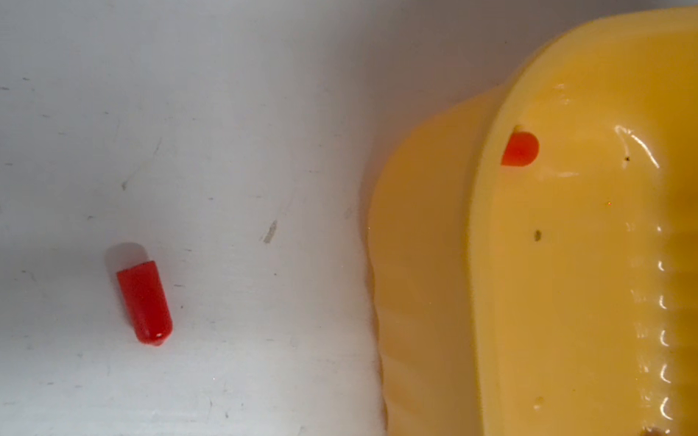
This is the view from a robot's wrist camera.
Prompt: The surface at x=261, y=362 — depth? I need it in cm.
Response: Roughly 16.4 centimetres

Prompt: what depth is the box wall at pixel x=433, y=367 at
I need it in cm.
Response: Roughly 14.8 centimetres

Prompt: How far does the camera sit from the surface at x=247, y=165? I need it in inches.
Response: Roughly 6.4 inches

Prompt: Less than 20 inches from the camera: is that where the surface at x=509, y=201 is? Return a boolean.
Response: True

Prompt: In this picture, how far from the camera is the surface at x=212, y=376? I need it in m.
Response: Roughly 0.156 metres

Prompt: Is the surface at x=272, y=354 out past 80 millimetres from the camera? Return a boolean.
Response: True

